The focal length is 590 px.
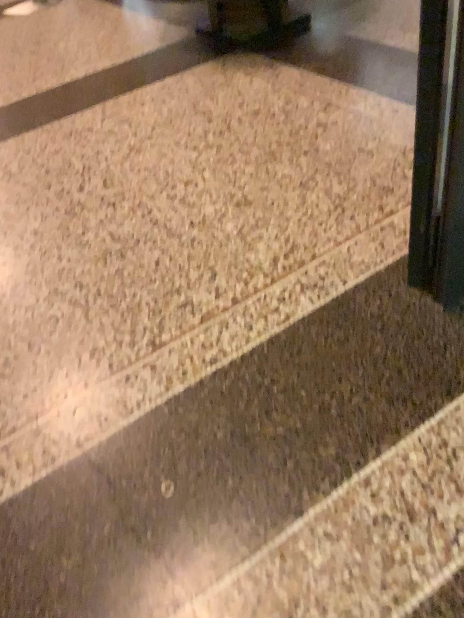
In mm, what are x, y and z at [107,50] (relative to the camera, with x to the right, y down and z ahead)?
(-879, -1826, 4162)

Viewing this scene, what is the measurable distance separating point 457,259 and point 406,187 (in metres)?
0.75

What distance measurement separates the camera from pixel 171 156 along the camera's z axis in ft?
9.07

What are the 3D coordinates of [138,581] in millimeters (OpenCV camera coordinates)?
(-202, 587, 1287)

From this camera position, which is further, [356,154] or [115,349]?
[356,154]

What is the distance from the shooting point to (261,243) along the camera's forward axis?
2.15 meters

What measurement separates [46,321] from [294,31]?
116 inches

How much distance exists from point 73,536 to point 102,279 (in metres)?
0.98

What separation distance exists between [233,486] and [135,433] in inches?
12.8

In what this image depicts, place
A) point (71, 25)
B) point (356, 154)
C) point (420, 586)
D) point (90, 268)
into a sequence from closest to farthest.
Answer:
point (420, 586)
point (90, 268)
point (356, 154)
point (71, 25)

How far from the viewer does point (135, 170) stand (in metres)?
2.72

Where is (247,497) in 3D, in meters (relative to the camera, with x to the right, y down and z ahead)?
(0.04, 0.44, 1.40)

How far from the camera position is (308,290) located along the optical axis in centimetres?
191

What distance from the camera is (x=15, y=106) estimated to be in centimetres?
361

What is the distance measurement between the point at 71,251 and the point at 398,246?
1.23 meters

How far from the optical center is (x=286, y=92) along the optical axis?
314cm

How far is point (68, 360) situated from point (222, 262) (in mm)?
626

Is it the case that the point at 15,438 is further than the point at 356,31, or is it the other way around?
the point at 356,31

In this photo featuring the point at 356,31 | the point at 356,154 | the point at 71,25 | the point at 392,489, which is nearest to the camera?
the point at 392,489

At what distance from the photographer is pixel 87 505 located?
1448 mm

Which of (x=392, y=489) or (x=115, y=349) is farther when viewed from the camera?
(x=115, y=349)

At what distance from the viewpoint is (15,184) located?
2.82 m

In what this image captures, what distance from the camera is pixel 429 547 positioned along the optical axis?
124 cm
